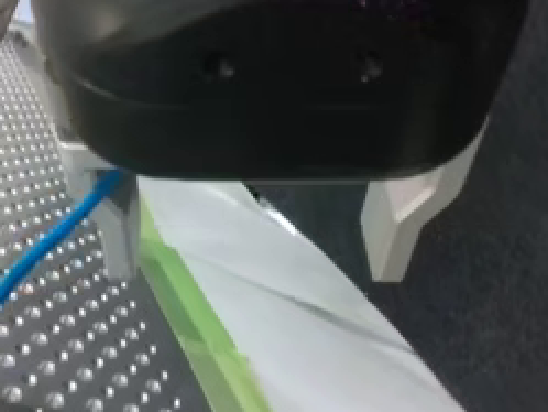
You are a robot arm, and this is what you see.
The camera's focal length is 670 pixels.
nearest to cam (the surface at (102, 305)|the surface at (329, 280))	the surface at (102, 305)
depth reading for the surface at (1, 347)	29.0cm
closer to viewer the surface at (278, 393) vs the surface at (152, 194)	the surface at (278, 393)
